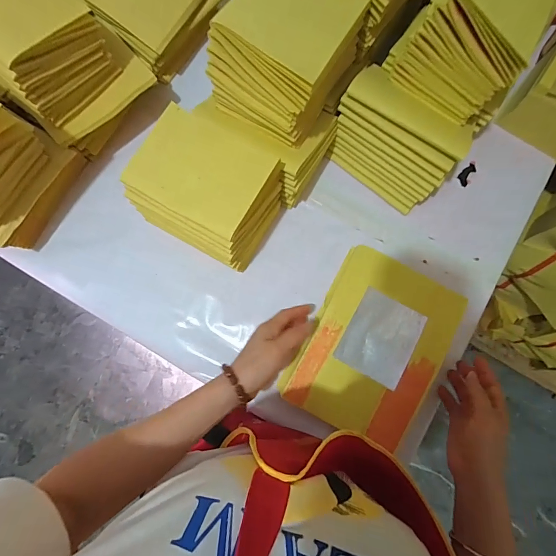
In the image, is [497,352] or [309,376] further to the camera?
[497,352]

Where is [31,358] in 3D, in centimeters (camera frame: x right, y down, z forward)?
(-98.9, 32.2, 136.7)

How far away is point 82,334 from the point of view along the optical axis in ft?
4.50

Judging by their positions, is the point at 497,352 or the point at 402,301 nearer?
the point at 402,301

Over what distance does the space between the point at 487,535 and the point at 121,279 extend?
523 millimetres

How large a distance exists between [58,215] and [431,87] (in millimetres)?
549

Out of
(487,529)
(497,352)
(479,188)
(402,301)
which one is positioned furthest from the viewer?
(497,352)

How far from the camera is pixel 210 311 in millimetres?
485

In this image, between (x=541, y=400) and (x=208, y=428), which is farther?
(x=541, y=400)

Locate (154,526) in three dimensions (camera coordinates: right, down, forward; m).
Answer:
(-0.066, 0.133, 0.183)

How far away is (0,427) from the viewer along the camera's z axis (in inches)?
51.79

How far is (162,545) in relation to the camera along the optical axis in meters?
0.17

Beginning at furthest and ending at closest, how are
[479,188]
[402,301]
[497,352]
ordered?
[497,352] → [479,188] → [402,301]

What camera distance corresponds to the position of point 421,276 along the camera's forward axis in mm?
455

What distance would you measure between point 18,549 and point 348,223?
0.47m

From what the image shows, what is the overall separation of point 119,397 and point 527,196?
142.0cm

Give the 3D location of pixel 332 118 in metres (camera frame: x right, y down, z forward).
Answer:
(0.073, -0.211, 0.453)

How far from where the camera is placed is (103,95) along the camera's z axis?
47.1 cm

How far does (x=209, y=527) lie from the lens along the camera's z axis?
0.18m

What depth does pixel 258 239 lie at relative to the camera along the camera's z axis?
48.5 centimetres

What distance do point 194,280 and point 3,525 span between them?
12.86 inches

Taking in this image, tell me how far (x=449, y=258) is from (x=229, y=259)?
319 mm

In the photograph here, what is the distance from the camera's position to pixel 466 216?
506 mm
